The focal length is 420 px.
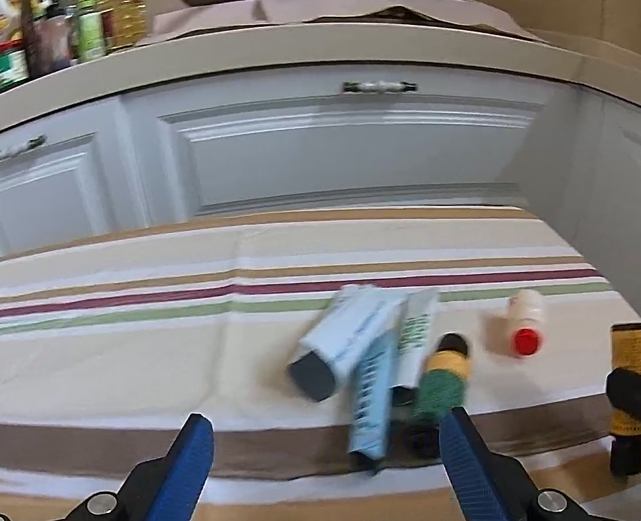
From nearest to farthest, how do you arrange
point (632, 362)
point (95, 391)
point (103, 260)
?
point (632, 362), point (95, 391), point (103, 260)

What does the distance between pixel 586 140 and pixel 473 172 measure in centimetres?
25.2

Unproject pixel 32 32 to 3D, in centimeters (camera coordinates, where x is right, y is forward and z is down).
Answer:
(-50.1, 51.5, -42.6)

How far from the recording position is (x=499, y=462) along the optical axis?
0.082m

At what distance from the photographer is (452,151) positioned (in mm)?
685

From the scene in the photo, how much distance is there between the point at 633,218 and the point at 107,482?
788 mm

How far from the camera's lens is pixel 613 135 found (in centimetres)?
58.5

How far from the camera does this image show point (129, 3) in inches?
27.99

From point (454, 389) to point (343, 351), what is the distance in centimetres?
5.5

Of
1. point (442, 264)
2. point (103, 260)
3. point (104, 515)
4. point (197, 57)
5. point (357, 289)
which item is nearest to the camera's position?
point (104, 515)

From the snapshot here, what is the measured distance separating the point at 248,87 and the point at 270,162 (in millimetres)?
129

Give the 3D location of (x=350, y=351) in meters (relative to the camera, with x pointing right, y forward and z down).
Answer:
(0.015, 0.197, 0.044)

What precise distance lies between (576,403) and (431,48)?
0.564 m

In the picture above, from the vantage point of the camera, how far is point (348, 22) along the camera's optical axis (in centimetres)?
54.0

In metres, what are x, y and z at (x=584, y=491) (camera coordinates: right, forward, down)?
(0.121, 0.138, 0.100)

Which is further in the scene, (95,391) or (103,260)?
(103,260)

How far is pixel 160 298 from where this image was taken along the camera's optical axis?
0.915 feet

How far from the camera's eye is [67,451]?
16.7 centimetres

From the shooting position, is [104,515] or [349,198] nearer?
[104,515]

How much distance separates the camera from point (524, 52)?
0.582 metres

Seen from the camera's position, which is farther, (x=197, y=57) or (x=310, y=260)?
(x=197, y=57)

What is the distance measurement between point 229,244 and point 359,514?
24.6 centimetres

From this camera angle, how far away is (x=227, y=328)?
0.248 meters
